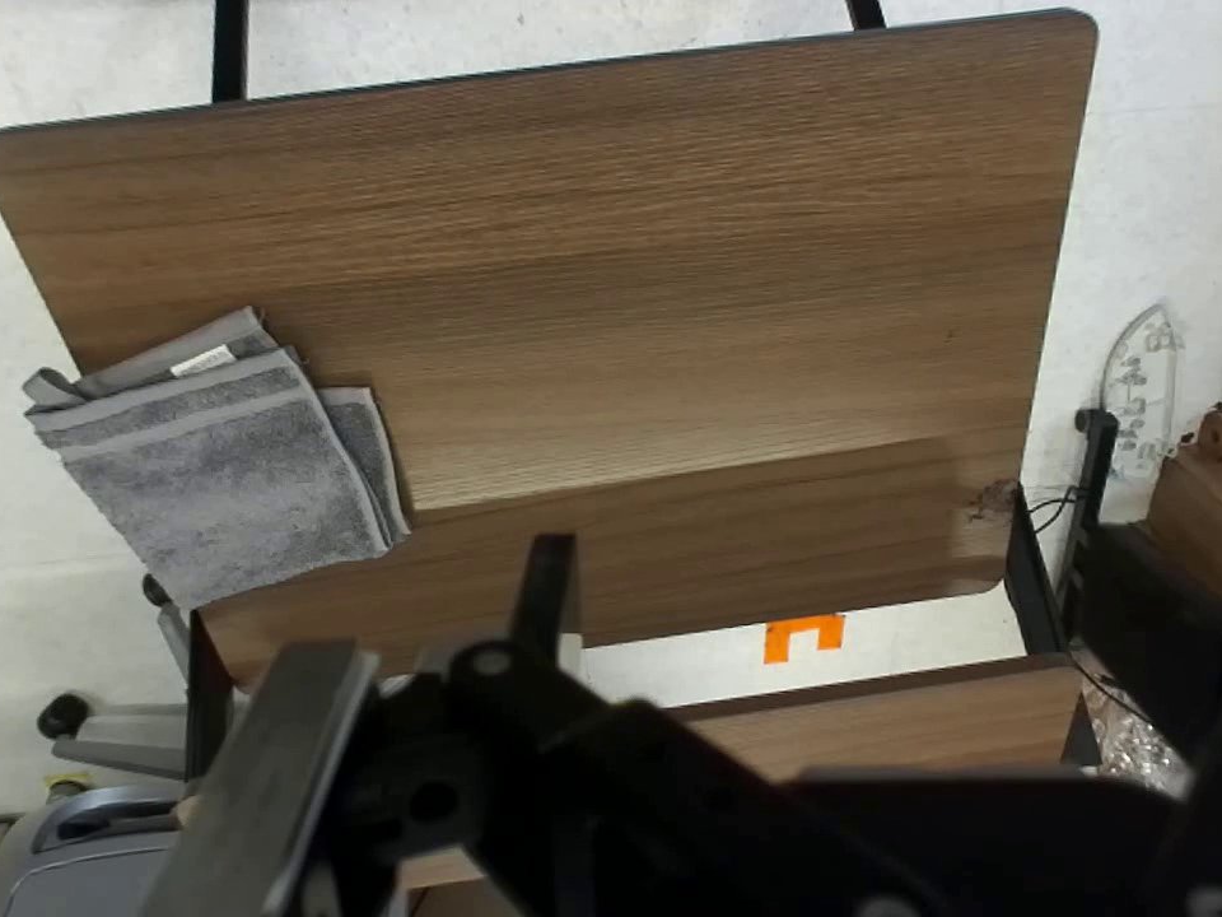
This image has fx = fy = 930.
i need the depth for the towel at (220, 478)
Report lengths in m. A rough figure will do. Return JSON. -> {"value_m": 0.58}
Is the width of the towel at (220, 478) above 0.3 m? Return JSON. -> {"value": false}
Range to the tabletop at (653, 256) (m)? A rough figure will do. Return JSON. -> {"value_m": 0.55}
